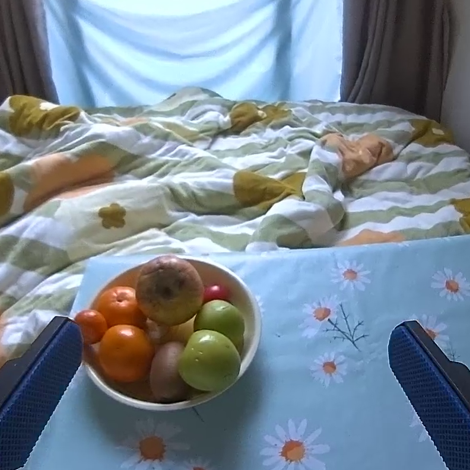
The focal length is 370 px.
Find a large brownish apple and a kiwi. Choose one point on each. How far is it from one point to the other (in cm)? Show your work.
Large brownish apple: pixel (170, 288), depth ≈ 35.6 cm
Kiwi: pixel (166, 379), depth ≈ 30.9 cm
Gap in the image plane ≈ 7.8 cm
Depth gap = 35.6 - 30.9 = 4.7 cm
Straight-line distance = sqrt(gap in the image plane^2 + depth gap^2) = sqrt(7.8^2 + 4.7^2) = 9.1 cm
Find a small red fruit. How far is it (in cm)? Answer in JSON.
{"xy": [215, 293], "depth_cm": 41.4}
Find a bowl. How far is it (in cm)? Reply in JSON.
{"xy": [249, 296], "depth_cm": 40.0}
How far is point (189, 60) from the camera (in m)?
1.504
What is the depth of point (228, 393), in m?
0.344
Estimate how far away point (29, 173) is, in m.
0.846
